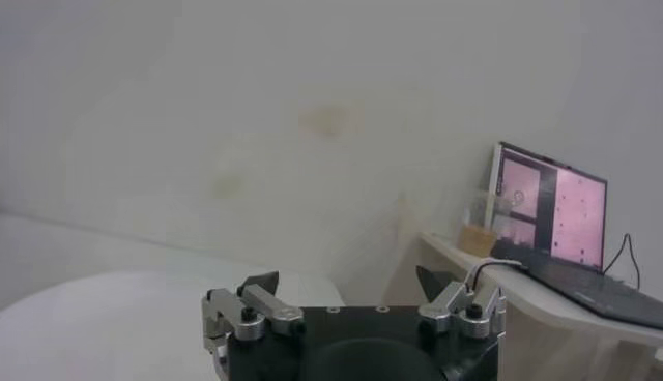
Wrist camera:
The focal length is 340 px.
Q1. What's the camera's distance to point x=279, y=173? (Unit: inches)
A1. Approximately 26.6 inches.

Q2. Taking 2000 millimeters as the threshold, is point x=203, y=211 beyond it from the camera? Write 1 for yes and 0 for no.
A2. 0

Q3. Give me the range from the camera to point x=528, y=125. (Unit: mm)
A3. 768 millimeters.

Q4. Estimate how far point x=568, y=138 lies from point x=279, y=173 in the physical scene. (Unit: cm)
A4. Approximately 67.7 centimeters.

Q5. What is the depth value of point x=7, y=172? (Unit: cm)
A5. I'd estimate 57.4 centimeters.

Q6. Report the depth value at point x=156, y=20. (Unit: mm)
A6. Estimated at 576 millimeters.

